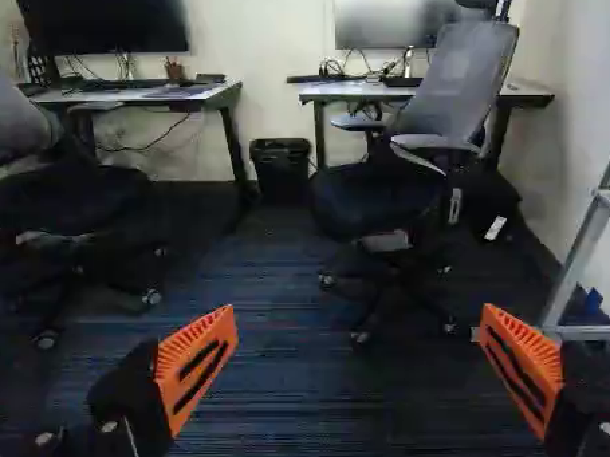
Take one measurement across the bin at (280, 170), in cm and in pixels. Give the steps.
True size ≈ 42.3 cm
Opposite edges: (280, 138), (280, 203)
Apparent size = 203 − 138 = 65 px
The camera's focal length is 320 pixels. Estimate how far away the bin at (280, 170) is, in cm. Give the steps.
Distance from the camera = focal length × true size ÷ apparent size = 320 × 42.3 ÷ 65 = 208.2 cm
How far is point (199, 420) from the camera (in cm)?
98.1
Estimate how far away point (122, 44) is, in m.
1.702
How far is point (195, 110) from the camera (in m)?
1.521
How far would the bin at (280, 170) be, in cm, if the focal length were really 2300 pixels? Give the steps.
Distance from the camera = focal length × true size ÷ apparent size = 2300 × 42.3 ÷ 65 = 1496.8 cm
